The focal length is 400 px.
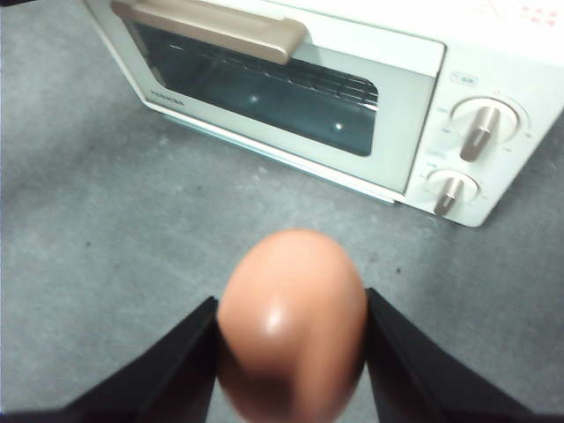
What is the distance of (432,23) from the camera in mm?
201

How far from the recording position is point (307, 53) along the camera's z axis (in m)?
0.255

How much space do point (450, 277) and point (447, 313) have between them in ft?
0.105

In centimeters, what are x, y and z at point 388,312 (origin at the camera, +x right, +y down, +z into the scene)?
(2.6, 2.7, 10.4)

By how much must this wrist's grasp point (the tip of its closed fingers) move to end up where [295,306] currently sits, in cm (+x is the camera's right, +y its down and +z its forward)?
(0.1, -0.7, -3.0)

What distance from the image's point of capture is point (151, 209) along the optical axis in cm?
41.2

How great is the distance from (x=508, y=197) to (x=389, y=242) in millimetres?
120

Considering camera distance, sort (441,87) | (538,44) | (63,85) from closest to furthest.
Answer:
(538,44)
(441,87)
(63,85)

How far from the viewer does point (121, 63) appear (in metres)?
0.387

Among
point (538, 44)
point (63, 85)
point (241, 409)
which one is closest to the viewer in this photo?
point (241, 409)

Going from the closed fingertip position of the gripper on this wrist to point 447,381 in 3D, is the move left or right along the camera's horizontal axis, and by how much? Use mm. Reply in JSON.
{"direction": "right", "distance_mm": 28}

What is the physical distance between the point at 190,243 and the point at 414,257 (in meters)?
0.211

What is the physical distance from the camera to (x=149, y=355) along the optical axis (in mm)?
85

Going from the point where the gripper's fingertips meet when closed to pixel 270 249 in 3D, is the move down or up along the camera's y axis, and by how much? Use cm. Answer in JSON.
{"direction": "up", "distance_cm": 1.9}

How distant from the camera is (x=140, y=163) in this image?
1.448ft

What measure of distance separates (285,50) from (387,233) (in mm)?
205

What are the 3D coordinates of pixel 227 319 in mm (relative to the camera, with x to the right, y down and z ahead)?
(-15, 28, 100)

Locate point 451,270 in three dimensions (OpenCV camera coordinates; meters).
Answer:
(0.142, 0.053, 0.348)

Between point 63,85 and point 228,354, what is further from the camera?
point 63,85

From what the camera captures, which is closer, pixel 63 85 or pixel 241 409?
pixel 241 409

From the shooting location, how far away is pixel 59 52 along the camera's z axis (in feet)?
1.786

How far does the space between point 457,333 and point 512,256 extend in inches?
3.41

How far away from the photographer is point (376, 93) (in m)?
0.262

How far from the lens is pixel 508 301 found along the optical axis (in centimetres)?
33.1

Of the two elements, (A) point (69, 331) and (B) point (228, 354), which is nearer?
(B) point (228, 354)

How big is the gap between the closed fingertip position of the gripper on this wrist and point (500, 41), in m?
0.163

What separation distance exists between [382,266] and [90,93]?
41.2 centimetres
